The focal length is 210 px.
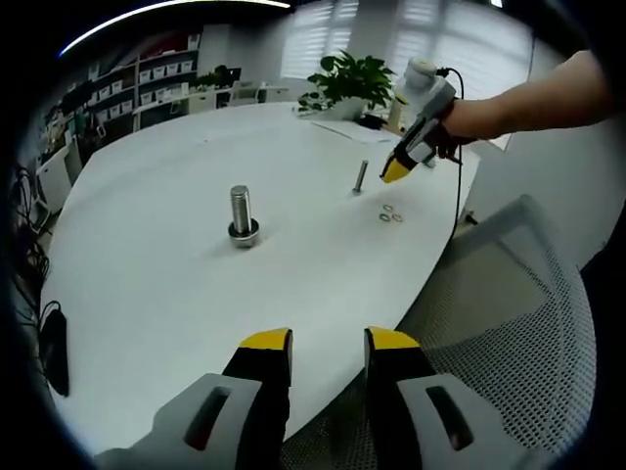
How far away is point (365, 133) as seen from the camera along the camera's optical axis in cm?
72.0

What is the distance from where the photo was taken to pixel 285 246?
23.8 cm

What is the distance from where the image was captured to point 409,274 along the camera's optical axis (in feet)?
0.773

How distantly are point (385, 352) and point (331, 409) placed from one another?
0.089m

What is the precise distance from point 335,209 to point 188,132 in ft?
1.994

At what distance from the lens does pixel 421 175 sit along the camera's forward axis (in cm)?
49.5

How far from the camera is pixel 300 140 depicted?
0.524 metres

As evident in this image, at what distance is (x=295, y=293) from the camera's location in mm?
196

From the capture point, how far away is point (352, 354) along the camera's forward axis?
158 millimetres

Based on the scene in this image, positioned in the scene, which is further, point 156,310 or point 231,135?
point 231,135

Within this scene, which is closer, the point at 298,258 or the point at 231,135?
the point at 298,258

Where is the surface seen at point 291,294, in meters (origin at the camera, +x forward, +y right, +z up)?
(0.194, -0.032, -0.054)

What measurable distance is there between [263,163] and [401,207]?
280mm

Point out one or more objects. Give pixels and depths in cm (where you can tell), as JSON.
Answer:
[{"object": "larger bolt", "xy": [242, 212], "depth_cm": 20.0}, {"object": "potted plant", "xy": [354, 75], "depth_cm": 73.1}, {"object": "small stud", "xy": [360, 176], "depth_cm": 33.0}, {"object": "grey mesh chair", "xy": [499, 295]}]

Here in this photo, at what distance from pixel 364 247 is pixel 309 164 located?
23.7cm

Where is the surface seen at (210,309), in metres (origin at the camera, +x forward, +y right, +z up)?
(0.164, -0.106, -0.066)

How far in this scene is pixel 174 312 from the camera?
15.0 centimetres

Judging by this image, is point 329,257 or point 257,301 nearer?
point 257,301
